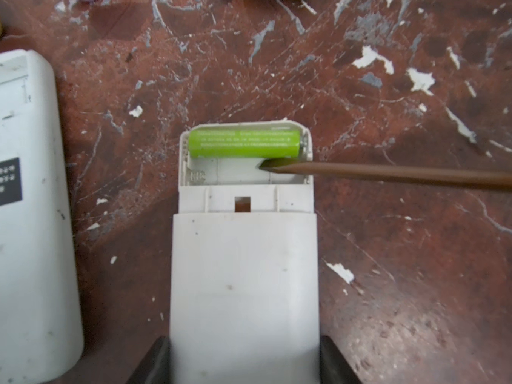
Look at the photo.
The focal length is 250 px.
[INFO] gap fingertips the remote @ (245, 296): 0.024 m.
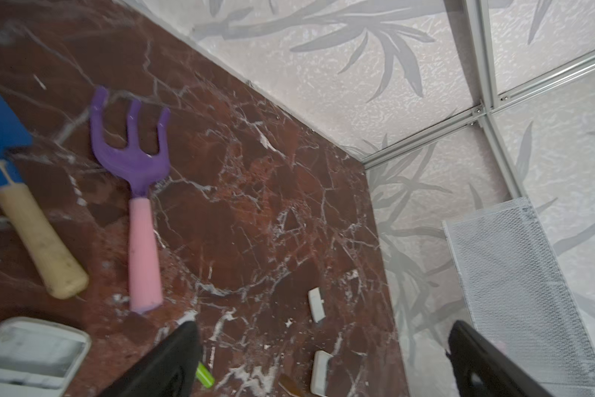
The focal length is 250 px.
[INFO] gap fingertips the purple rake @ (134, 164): 0.282 m.
